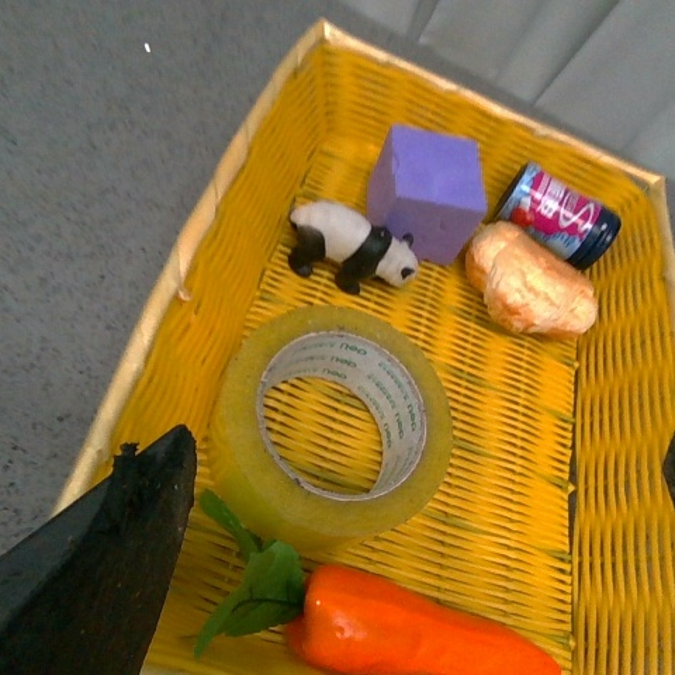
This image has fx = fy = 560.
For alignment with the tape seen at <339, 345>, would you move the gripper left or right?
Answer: left
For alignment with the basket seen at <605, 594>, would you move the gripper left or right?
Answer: right
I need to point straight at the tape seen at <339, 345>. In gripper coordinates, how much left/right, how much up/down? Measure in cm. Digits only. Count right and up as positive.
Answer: (-2.6, -7.1)
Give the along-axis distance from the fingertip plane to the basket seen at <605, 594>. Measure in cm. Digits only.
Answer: 10.8
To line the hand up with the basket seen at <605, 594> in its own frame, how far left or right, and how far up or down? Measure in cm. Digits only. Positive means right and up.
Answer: (11.2, -19.1)
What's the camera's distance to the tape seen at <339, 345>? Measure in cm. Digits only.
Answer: 27.6
